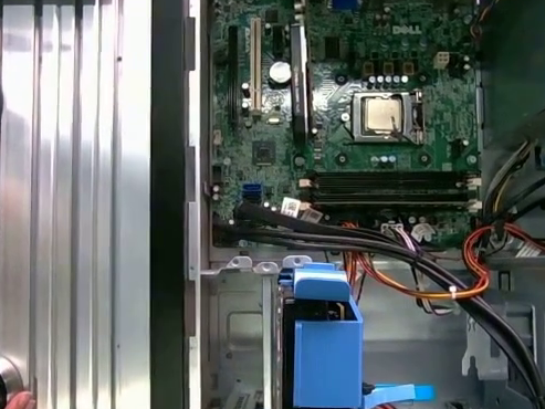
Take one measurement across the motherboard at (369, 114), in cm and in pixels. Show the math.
Real span ≈ 24.1 cm
Opposite edges: (212, 114), (475, 114)
Span in the image = 475 − 212 = 263 px
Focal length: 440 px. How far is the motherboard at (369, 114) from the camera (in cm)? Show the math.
Depth = focal length × real span / span in the image = 440 × 24.1 / 263 = 40.3 cm
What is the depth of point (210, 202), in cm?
39.5
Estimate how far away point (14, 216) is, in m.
0.418
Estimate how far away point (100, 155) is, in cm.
41.9
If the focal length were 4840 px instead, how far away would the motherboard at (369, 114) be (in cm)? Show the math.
Depth = focal length × real span / span in the image = 4840 × 24.1 / 263 = 443.5 cm
